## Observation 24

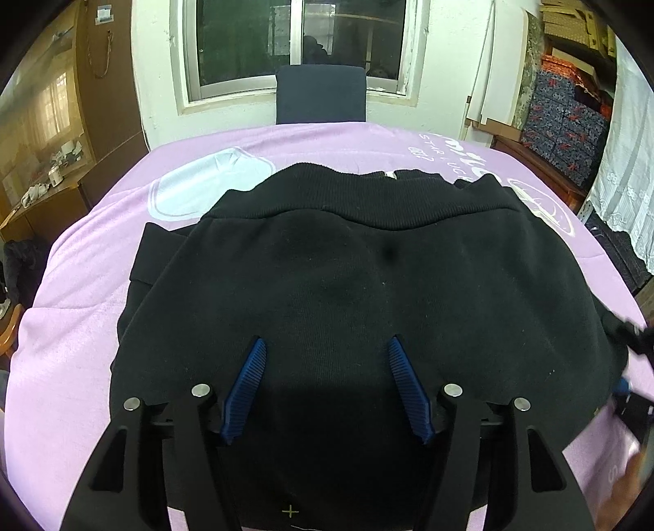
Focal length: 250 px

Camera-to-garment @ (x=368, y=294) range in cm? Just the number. 13.6
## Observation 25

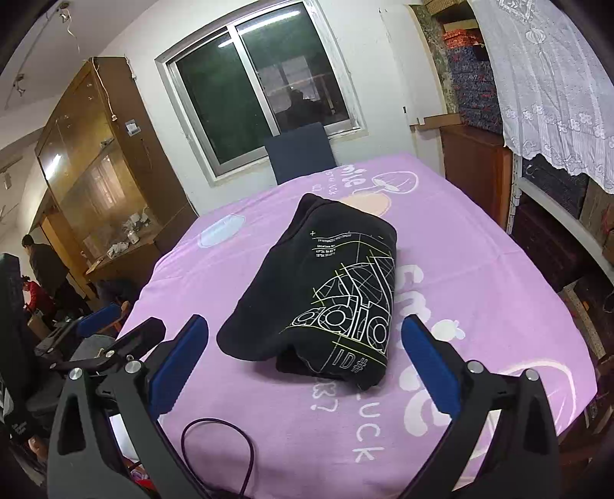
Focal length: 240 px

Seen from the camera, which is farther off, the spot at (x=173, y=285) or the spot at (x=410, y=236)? spot at (x=173, y=285)
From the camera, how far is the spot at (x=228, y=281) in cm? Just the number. 46.7
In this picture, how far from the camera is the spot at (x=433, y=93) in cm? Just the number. 103.5
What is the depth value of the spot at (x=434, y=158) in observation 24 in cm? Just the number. 36.9
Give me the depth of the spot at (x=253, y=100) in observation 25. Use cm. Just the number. 133.8
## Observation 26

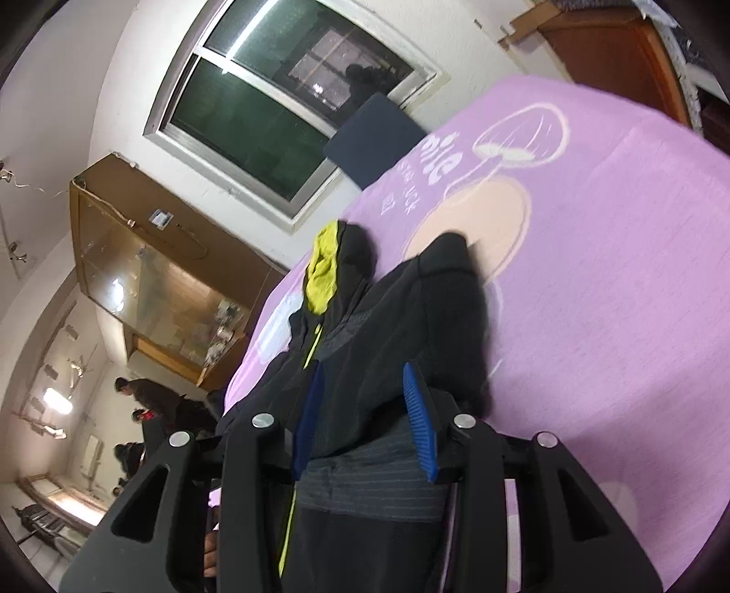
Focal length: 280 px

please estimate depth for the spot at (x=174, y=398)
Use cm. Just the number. 236.2
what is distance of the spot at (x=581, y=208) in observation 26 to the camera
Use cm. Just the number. 14.6
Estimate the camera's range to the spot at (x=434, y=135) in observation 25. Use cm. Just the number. 122.6
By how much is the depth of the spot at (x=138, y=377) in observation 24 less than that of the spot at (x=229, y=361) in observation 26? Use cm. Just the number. 135.8
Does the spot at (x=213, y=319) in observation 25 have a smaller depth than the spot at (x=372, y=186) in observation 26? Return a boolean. true
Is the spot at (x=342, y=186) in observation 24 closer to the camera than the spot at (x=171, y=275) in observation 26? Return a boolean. true
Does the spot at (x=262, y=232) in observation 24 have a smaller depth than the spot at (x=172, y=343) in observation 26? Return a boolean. true
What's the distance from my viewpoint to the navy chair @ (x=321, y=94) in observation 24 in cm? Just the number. 86.1
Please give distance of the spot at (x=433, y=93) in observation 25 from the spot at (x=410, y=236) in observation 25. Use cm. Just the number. 129.0
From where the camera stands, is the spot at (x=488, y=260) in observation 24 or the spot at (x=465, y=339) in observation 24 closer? spot at (x=465, y=339) in observation 24
